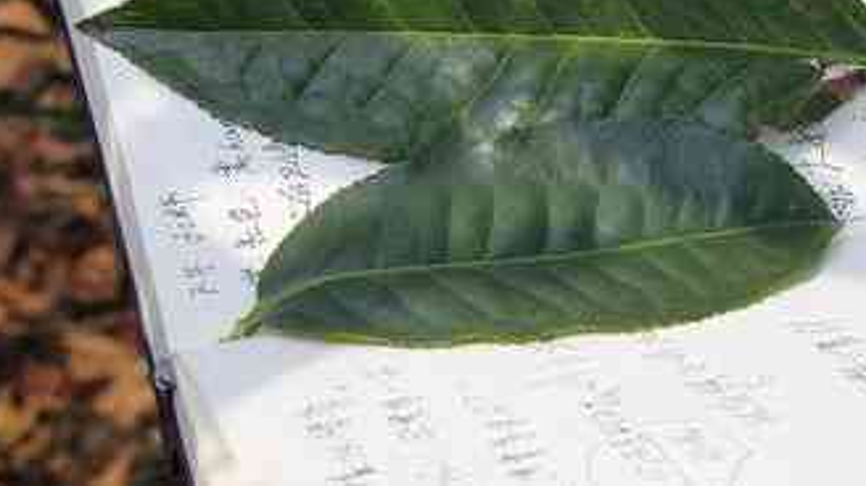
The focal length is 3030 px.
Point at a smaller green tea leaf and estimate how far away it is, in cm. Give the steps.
Position in the image: (545, 239)
Endpoints: (260, 281), (825, 207)
Size in the image = √((825 - 260)² + (281 - 207)²) = 570 px
Real size ≈ 9.7 cm
Depth = focal length · real size / size in the image = 3030 · 9.7 / 570 = 51.6 cm
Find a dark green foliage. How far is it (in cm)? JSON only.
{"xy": [510, 104], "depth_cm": 53.2}
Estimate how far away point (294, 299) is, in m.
0.502
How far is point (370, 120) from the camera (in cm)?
52.9
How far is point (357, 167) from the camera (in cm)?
53.3
